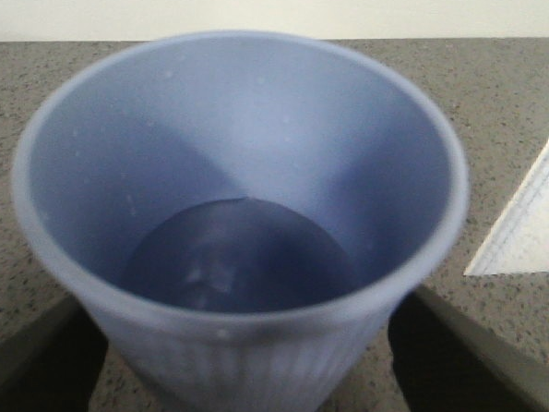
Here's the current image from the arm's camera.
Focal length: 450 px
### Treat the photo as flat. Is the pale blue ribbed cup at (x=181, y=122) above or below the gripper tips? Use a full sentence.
In the photo, the pale blue ribbed cup at (x=181, y=122) is above the gripper tips.

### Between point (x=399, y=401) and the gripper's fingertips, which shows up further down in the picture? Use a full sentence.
Point (x=399, y=401) is further down in the picture.

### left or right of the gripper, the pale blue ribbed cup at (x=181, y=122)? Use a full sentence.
To line up with the pale blue ribbed cup at (x=181, y=122), the gripper must shift left.

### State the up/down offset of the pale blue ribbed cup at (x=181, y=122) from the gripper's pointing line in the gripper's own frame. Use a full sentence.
In the wrist camera image, the vertical offset of the pale blue ribbed cup at (x=181, y=122) from the gripper's pointing line is 1.8 inches up.

